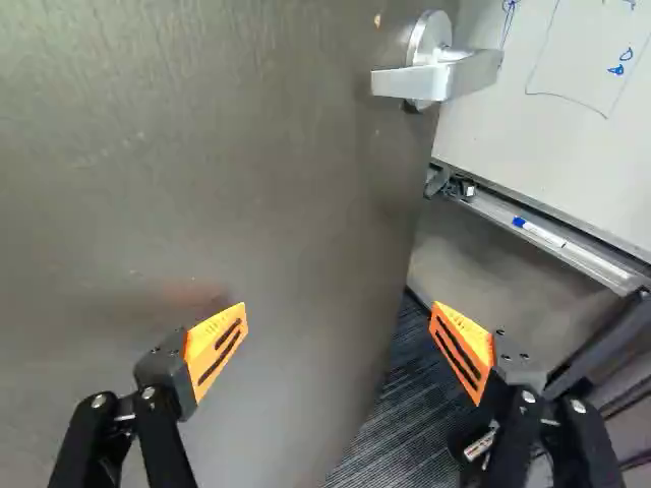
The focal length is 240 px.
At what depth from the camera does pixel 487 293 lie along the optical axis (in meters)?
0.911

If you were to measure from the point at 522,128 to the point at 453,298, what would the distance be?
72.4 centimetres

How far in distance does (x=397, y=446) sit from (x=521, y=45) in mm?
1136

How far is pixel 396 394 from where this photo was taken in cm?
90.9

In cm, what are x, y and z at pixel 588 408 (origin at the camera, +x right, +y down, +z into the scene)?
(10.8, 6.6, 9.9)

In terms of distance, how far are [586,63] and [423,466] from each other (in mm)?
1077

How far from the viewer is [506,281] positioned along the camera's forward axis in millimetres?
832

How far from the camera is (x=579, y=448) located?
0.083 metres

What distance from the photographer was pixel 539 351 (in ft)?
2.553

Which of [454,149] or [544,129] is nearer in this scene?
[544,129]

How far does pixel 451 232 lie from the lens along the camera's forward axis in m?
1.010

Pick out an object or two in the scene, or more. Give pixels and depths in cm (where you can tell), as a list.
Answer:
- door [253, 202]
- lever handle [437, 76]
- whiteboard [580, 76]: 43.3 cm

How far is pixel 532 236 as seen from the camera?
1.805ft

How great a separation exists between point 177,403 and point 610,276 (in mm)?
682

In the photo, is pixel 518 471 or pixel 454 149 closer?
pixel 518 471

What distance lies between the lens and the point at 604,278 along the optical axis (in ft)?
1.462

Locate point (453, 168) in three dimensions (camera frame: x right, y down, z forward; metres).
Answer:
(0.371, -0.271, 0.760)

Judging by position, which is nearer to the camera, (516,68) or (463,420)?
(516,68)
